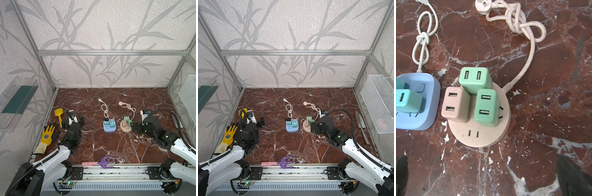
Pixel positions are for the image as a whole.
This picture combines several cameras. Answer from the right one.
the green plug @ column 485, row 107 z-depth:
18.6 centimeters.
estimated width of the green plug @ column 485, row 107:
3.0 centimeters.
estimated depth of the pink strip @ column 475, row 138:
21.9 centimeters.
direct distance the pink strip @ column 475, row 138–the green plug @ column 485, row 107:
6.1 centimeters.
